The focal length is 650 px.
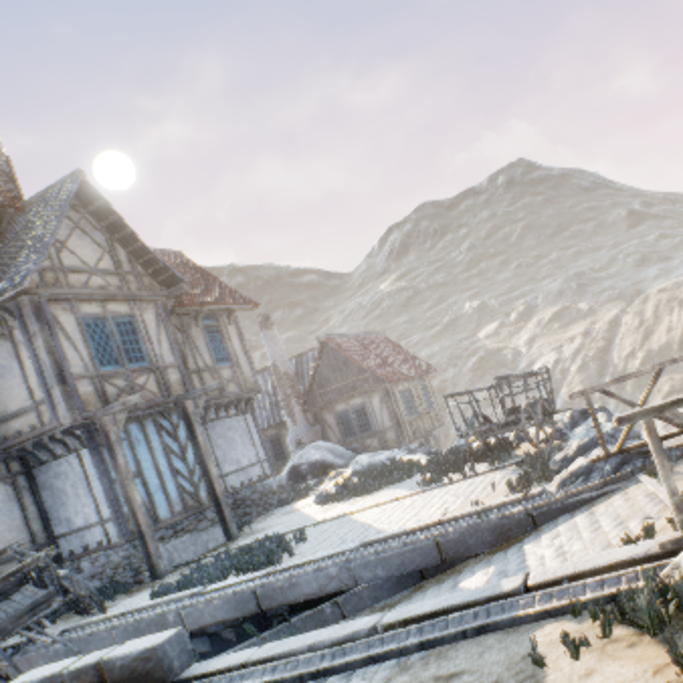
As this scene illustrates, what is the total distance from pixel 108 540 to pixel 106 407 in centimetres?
316

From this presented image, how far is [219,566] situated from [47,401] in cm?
596

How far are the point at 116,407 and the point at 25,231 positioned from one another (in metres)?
5.17

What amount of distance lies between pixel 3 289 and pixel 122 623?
7986 mm

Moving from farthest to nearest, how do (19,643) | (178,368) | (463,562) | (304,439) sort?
1. (304,439)
2. (178,368)
3. (19,643)
4. (463,562)

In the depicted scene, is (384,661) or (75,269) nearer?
(384,661)

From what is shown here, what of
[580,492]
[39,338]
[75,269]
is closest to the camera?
[580,492]

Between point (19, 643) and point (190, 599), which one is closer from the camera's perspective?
point (190, 599)

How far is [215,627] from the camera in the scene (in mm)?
10833

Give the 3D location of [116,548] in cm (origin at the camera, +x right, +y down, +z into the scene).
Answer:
(-504, 486, 1578)

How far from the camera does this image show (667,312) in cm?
5635

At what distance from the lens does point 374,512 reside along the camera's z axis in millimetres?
13492

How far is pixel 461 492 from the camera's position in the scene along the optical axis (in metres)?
12.0

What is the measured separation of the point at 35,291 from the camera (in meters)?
16.1

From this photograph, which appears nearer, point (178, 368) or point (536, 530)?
point (536, 530)

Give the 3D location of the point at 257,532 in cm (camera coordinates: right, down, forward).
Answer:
(-210, 514, 1749)

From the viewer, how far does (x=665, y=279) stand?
224 ft

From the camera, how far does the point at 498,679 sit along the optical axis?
4.16m

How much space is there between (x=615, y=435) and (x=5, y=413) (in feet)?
45.0

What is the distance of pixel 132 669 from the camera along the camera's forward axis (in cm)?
675

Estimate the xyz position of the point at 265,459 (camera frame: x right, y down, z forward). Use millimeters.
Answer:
(-2471, 4236, 23186)

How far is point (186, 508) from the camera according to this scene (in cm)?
1747

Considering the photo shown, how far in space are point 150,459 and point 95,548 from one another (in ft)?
7.76
